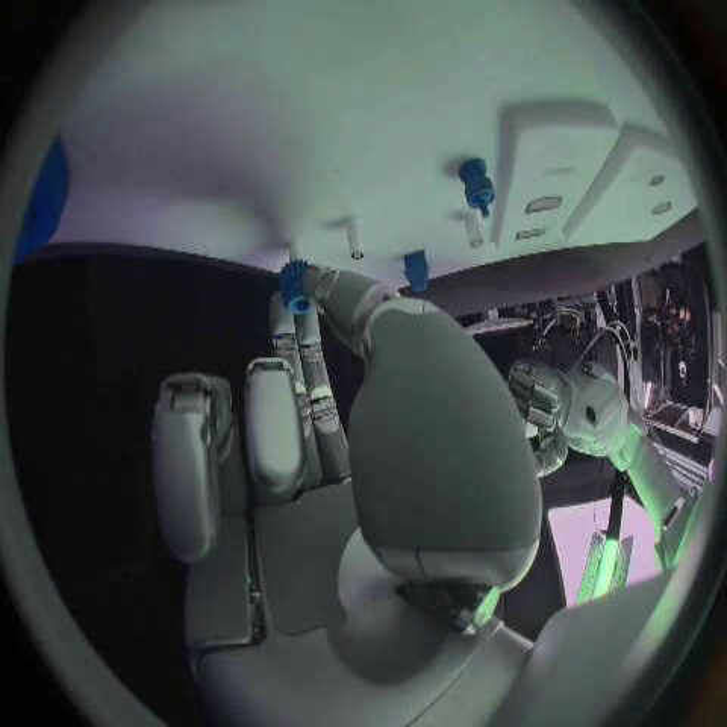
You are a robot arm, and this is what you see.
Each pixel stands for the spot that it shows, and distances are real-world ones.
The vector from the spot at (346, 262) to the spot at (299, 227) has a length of 59 millimetres.
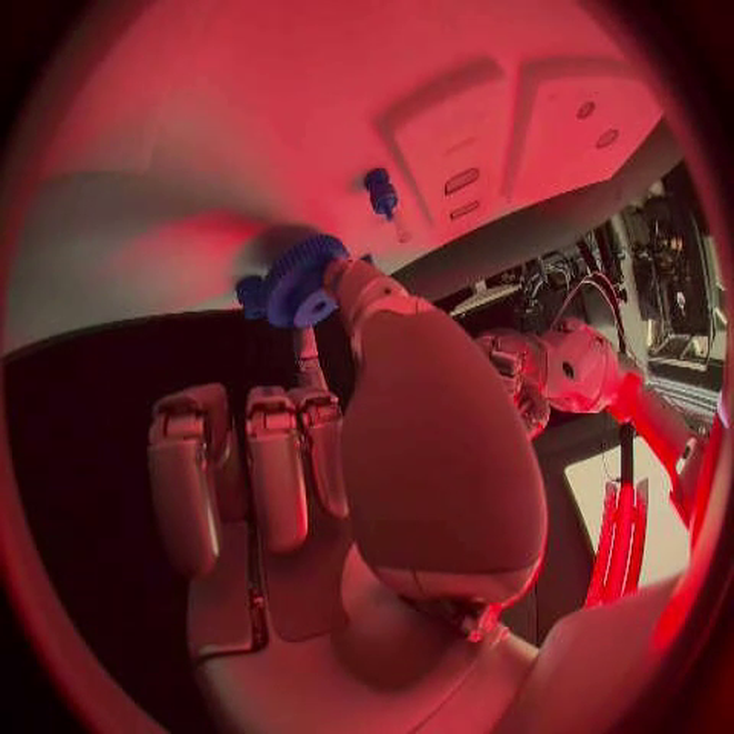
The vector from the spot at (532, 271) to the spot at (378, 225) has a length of 1450 millimetres.
